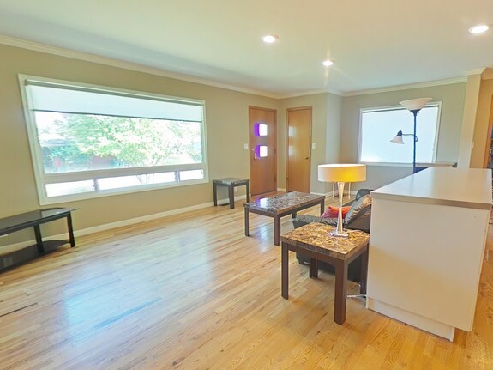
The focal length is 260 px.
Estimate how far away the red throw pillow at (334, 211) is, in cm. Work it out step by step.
Edge pixels: (321, 217), (350, 206)
True span ≈ 35.5 cm
Span in the image = sqrt((350 - 321)^2 + (217 - 206)^2) = 31 px
Depth = focal length * true span / span in the image = 260 * 35.5 / 31 = 297.7 cm
